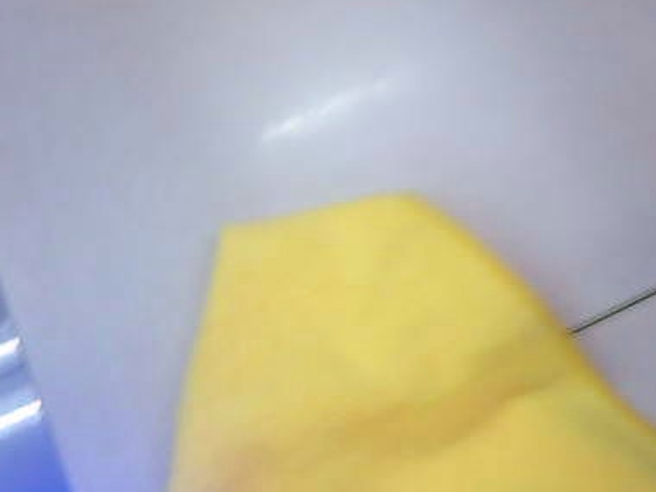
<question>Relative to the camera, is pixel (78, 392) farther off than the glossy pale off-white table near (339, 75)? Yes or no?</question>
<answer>No</answer>
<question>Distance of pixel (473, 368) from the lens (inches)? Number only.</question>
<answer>11</answer>
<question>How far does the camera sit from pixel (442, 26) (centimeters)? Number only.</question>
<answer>37</answer>
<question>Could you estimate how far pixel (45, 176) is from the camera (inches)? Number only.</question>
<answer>14</answer>
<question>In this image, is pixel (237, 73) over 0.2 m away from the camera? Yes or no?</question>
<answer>Yes</answer>
